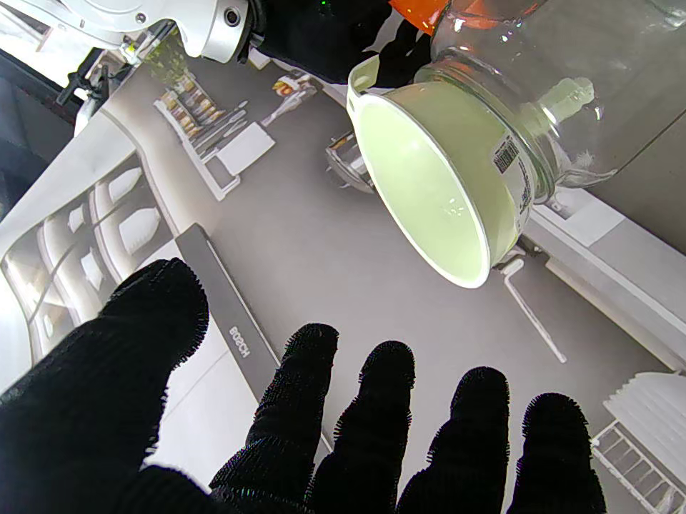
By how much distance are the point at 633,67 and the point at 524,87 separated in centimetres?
4.0

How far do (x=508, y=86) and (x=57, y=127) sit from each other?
434.3 centimetres

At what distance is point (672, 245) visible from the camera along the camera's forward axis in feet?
1.391

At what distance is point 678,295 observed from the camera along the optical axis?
0.404 m

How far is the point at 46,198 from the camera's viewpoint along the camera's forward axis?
3.000ft

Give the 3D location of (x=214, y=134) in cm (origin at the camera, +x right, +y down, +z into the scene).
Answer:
(-24.7, -23.5, 75.8)

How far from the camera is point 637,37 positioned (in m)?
0.155

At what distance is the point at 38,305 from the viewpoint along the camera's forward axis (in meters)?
0.799

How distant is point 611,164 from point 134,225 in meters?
0.758

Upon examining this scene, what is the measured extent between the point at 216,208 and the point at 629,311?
597mm

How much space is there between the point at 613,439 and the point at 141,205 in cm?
80.4

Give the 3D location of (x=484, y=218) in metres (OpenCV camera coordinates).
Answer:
(0.059, -0.016, 0.164)

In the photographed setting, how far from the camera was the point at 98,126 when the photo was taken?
0.940m

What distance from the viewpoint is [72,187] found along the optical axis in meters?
0.882

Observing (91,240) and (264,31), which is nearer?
(264,31)

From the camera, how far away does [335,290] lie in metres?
0.542

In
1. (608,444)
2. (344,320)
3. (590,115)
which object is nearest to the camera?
(590,115)

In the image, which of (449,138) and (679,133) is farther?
(679,133)

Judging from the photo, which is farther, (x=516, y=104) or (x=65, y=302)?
(x=65, y=302)

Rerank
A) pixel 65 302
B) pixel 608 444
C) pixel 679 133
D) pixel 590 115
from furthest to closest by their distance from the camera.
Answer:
pixel 65 302 > pixel 608 444 > pixel 679 133 > pixel 590 115

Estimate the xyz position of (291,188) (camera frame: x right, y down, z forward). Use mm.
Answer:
(-84, -110, 635)

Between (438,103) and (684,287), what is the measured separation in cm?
40.3

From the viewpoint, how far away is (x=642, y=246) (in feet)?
1.433
